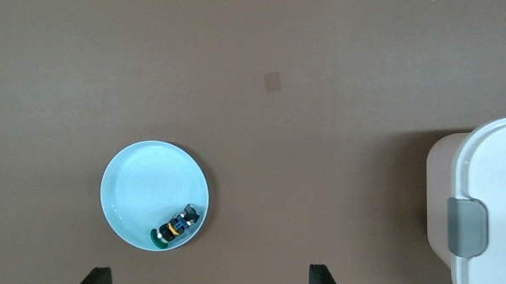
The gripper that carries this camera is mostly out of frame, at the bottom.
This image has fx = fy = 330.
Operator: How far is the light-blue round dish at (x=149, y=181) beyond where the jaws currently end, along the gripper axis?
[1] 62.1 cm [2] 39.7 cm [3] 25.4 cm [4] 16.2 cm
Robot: 2
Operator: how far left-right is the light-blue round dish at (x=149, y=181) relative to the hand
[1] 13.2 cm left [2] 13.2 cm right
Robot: 1
